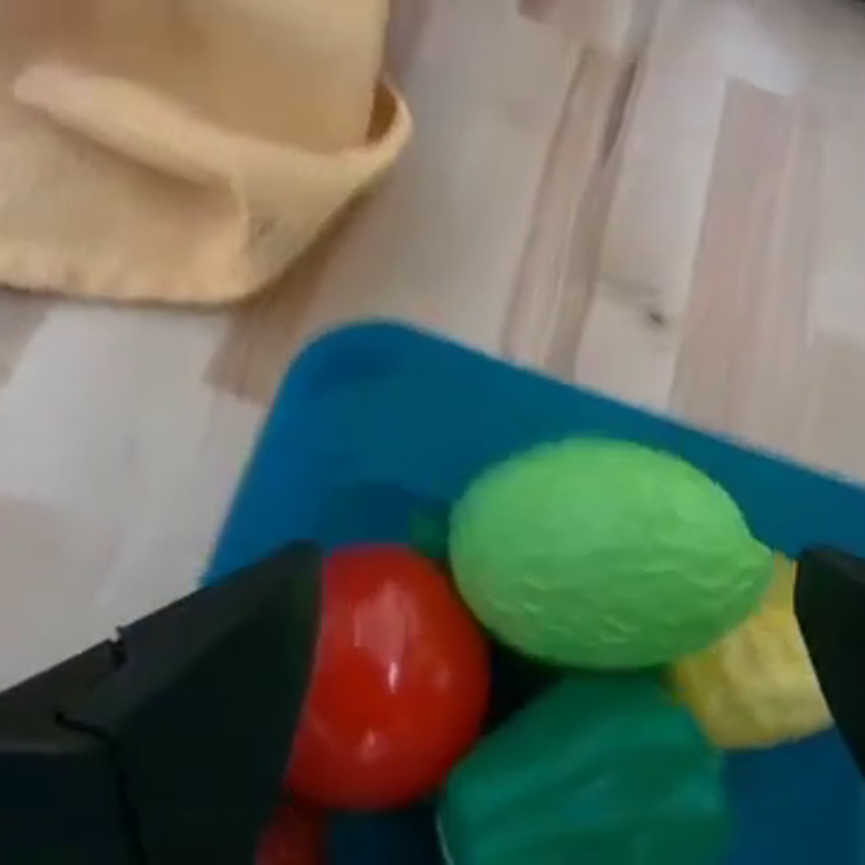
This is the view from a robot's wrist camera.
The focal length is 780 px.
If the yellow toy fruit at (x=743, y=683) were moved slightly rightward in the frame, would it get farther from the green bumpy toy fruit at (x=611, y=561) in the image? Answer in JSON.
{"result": "yes"}
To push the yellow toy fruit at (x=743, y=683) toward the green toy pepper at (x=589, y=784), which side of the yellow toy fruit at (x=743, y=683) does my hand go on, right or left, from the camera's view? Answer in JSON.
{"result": "right"}
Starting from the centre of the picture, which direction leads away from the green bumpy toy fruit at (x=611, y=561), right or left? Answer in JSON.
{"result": "left"}
